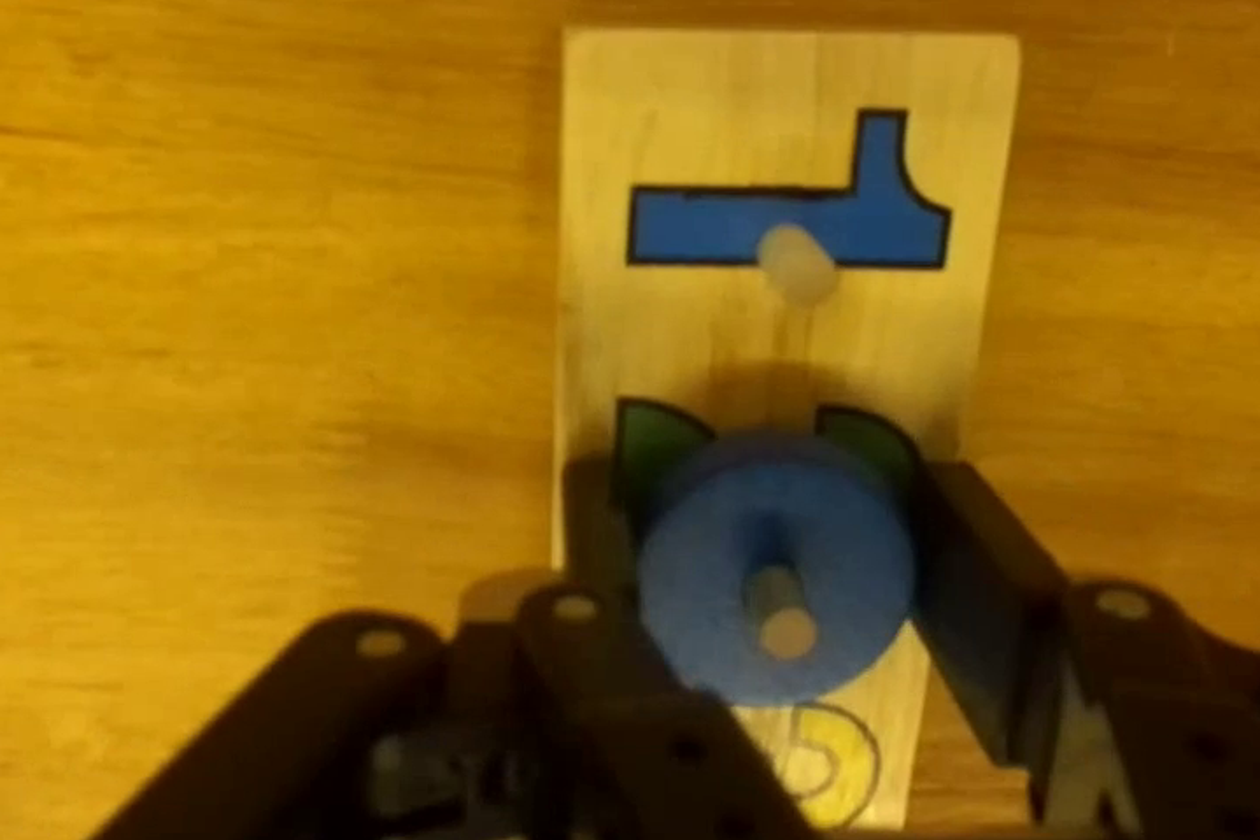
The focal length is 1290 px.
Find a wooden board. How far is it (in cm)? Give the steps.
Position in the image: (712, 111)
Edge pixels: (562, 246), (993, 252)
Size in pixels = √((993 - 562)² + (252 - 246)²) = 431 px
Real size ≈ 5.4 cm
Depth = focal length · real size / size in pixels = 1290 · 5.4 / 431 = 16.2 cm
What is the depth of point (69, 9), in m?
0.156
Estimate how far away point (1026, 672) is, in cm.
13.4
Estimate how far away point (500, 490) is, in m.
0.182
